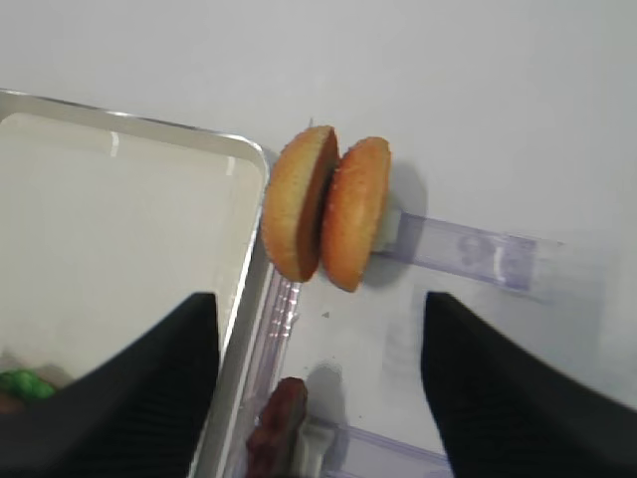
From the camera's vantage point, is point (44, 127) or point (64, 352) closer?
point (64, 352)

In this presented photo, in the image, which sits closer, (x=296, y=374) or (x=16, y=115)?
(x=296, y=374)

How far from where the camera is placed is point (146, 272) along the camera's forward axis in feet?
1.191

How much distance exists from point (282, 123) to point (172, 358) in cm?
29.6

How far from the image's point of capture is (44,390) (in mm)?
335

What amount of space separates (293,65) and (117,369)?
32.6 cm

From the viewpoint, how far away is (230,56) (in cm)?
38.2

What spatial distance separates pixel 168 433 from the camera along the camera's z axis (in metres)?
0.087

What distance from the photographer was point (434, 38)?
35.9 centimetres

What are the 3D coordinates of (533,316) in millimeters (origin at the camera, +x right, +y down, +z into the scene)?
(138, 60, 317)

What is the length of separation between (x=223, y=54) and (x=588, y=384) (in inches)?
13.64

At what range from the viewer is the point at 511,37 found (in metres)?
0.350

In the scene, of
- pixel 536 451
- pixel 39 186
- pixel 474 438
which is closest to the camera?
pixel 536 451

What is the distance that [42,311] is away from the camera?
0.371 meters

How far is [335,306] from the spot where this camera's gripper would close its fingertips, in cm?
21.8

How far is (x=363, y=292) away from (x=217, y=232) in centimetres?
11.6

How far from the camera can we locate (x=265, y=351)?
34.2 centimetres

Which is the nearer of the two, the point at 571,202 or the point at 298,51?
the point at 571,202

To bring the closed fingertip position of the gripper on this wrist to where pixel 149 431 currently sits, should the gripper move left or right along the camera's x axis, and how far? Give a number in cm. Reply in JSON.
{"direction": "left", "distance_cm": 2.7}

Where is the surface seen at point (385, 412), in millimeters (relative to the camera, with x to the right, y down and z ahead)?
(42, 125, 322)

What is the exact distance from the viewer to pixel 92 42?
0.404 meters

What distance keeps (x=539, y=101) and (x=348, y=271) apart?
0.634 ft

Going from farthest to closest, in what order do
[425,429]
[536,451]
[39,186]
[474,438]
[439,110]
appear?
[39,186]
[439,110]
[425,429]
[474,438]
[536,451]

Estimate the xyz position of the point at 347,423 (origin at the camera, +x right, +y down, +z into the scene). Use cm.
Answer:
(1.7, 13.3, 32.5)

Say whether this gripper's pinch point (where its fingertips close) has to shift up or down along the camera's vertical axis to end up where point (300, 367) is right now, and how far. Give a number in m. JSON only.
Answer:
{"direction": "down", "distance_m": 0.075}

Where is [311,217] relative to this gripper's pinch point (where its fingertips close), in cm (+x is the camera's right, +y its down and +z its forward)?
(-0.5, -2.8, 13.9)

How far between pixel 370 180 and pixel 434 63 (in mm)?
151
